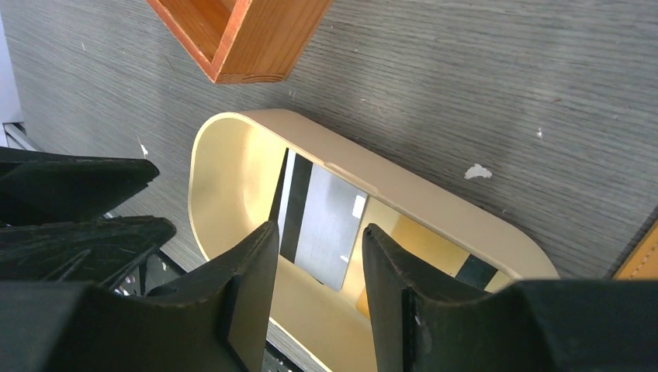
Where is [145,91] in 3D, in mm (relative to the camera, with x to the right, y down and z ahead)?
(-148, -81, 275)

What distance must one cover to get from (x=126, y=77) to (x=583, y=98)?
1.048ft

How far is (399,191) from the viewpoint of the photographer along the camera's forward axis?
12.8cm

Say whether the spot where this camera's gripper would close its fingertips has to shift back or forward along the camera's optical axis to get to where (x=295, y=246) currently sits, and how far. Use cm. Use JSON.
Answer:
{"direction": "forward", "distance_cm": 6.1}

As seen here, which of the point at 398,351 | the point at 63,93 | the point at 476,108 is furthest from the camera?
the point at 63,93

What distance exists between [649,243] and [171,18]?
0.212 m

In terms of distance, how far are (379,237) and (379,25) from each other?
96 mm

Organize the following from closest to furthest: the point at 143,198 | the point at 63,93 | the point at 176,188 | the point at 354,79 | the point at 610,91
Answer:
the point at 610,91, the point at 354,79, the point at 176,188, the point at 143,198, the point at 63,93

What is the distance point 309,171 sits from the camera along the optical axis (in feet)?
0.620

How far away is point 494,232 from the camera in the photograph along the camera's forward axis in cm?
12.2

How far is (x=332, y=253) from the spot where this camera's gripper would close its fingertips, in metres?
0.049

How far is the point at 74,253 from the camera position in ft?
0.478

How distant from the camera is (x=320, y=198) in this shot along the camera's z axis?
189 millimetres

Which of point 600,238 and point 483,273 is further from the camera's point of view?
point 483,273

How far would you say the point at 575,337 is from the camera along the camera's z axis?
0.030 metres

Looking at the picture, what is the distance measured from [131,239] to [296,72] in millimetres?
119

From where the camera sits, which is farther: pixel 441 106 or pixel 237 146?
pixel 237 146

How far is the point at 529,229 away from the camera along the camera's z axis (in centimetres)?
13.7

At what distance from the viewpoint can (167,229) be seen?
0.556 feet

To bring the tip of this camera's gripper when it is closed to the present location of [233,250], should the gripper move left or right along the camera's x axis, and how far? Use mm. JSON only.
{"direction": "left", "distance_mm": 26}

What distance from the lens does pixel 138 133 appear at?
300 millimetres

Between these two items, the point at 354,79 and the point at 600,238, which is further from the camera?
the point at 354,79

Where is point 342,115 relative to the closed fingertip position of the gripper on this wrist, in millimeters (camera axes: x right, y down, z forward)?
(12, -56, 24)

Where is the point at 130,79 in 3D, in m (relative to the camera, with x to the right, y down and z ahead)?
(-0.165, -0.094, 0.283)

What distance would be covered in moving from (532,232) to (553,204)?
0.015 meters

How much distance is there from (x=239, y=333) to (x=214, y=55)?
0.126 m

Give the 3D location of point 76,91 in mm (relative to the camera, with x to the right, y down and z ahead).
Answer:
(-264, -105, 352)
